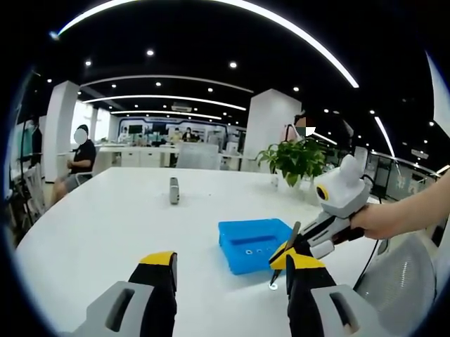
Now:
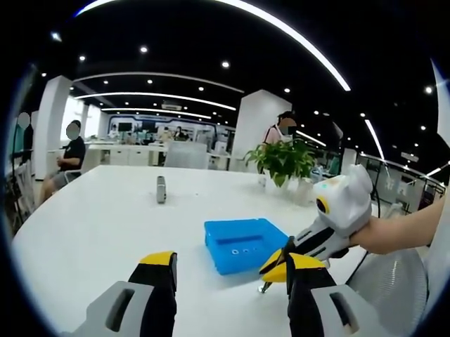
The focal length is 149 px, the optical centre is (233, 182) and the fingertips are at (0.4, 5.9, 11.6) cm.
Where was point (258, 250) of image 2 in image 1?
[271, 250]
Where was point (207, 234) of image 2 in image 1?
[221, 234]
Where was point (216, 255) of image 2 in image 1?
[230, 255]
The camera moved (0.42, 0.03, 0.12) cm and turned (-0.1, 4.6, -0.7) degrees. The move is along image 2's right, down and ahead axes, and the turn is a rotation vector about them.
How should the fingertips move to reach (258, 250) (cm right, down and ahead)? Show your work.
In image 1: (271, 250)
Lens distortion: small
Corrected for the turn = (271, 250) rotated by (0.1, -4.6, 0.7) degrees = (258, 249)
Shift in y = 249 − 250 = -1 px, too small to triangulate
Estimated depth ≈ 32.4 cm
Right of the camera ≈ 6.0 cm
Down from the camera ≈ 16.1 cm
Offset = (right, down, depth) − fingertips = (6.0, 16.1, 32.4) − (0.4, 5.9, 11.6) = (5.6, 10.2, 20.8) cm
Between the fingers? no
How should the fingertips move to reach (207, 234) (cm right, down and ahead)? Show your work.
In image 1: (221, 234)
Lens distortion: small
Corrected for the turn = (221, 234) rotated by (0.1, -4.6, 0.7) degrees = (208, 234)
Shift in x = 208 − 207 = 1 px, too small to triangulate
Estimated depth ≈ 28.6 cm
Right of the camera ≈ -5.3 cm
Down from the camera ≈ 10.5 cm
Offset = (right, down, depth) − fingertips = (-5.3, 10.5, 28.6) − (0.4, 5.9, 11.6) = (-5.7, 4.6, 17.0) cm
Between the fingers? no
